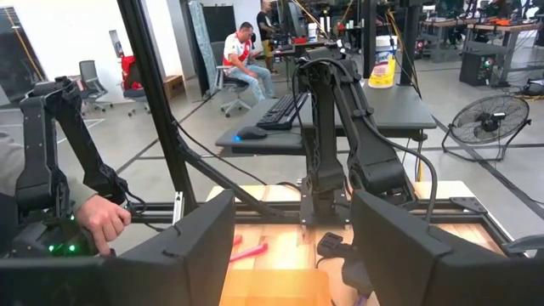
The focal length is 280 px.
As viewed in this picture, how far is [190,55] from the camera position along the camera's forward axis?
546.0 cm

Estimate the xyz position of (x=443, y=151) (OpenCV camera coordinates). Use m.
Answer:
(1.743, -0.039, 2.731)

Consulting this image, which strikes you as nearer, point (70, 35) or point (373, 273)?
point (373, 273)

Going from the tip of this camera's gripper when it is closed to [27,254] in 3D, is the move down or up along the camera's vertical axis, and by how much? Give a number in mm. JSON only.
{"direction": "down", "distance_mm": 133}

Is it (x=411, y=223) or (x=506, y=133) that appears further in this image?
(x=506, y=133)

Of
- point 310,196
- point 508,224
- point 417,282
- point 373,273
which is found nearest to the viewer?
point 417,282

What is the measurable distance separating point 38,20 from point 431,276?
6086 mm

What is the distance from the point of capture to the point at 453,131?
8.539 ft

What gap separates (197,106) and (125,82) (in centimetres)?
128.0

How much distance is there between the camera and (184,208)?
73.8cm

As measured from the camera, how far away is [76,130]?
66.4 centimetres

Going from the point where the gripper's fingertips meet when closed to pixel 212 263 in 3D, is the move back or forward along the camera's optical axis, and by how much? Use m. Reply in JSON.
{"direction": "back", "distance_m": 0.035}

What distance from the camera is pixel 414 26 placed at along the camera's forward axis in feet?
3.727

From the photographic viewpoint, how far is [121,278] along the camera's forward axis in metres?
0.035

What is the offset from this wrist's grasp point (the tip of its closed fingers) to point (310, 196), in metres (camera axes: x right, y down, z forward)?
(0.107, 0.098, 0.672)

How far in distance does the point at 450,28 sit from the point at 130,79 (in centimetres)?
611.7

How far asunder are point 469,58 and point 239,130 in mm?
4998

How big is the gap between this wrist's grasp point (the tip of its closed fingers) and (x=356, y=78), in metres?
0.398

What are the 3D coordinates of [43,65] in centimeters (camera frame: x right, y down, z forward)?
(-378.3, -150.9, 457.2)

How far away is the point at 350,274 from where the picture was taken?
1.432ft

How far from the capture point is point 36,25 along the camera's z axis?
14.332ft

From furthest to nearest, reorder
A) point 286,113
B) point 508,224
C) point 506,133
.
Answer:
1. point 506,133
2. point 508,224
3. point 286,113

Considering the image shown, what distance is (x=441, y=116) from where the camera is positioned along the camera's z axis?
3443 mm

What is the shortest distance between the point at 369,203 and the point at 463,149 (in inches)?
127.28

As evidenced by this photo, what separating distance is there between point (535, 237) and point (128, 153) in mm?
3708

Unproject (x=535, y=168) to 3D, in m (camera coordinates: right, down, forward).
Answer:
(2.227, 0.109, 2.281)

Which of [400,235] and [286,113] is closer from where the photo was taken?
[400,235]
